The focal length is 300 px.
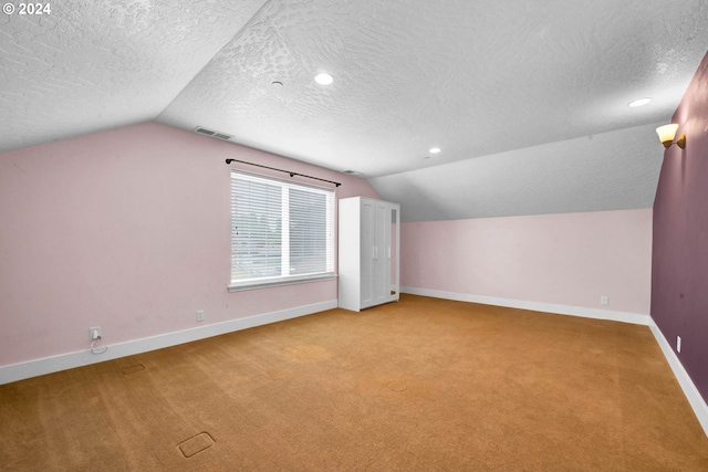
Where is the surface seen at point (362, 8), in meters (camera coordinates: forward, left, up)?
(1.63, -0.05, 1.26)

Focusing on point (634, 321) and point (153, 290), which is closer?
point (153, 290)

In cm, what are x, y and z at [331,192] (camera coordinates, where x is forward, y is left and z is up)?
(550, 42, 80)

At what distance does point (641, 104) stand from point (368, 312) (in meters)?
4.29

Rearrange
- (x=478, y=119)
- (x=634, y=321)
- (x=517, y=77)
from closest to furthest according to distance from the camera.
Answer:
(x=517, y=77), (x=478, y=119), (x=634, y=321)

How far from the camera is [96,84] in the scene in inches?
80.1

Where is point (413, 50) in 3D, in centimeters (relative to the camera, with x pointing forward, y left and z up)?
(201, -40, 126)

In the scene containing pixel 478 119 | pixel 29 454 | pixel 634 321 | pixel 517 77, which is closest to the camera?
pixel 29 454

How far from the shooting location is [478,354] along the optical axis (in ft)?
10.7

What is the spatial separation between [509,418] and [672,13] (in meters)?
2.64

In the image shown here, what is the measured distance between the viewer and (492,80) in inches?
94.9

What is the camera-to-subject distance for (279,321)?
453cm

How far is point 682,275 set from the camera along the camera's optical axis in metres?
2.62

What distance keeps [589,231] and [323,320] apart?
463 cm

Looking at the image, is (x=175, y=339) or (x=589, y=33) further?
(x=175, y=339)

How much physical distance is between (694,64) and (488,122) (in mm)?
1496

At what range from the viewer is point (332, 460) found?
1.65 m

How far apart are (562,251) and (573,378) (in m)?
3.18

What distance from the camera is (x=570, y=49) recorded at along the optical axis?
78.7 inches

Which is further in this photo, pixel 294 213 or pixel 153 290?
pixel 294 213

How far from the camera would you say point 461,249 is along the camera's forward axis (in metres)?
6.35

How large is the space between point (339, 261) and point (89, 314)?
3507mm

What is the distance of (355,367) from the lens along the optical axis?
2883mm
